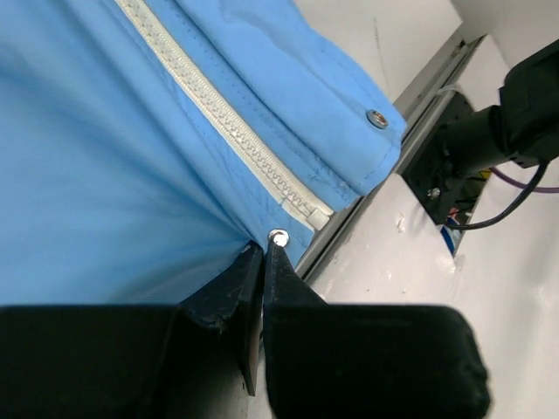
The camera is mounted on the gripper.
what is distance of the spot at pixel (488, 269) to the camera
413 millimetres.
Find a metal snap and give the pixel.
(278, 236)
